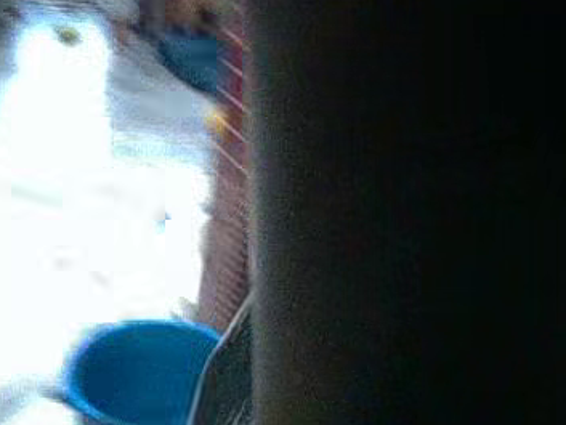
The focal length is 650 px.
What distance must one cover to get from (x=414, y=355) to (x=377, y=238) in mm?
13

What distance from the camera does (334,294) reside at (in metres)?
0.07

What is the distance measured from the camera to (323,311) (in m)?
0.07

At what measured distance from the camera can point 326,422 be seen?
0.07 m

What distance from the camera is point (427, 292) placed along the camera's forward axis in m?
0.07

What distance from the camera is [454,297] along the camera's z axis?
6.6 cm

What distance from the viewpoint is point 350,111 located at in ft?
0.20

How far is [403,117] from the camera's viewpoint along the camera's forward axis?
59 millimetres

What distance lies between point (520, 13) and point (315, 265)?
33 millimetres

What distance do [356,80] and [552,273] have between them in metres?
0.03

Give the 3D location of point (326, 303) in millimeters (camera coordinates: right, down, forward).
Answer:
(5, 10, 71)

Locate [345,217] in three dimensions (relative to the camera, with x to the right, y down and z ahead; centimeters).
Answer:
(0.6, 0.0, 6.6)

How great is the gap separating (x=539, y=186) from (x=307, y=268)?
2.6cm

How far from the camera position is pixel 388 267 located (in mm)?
65
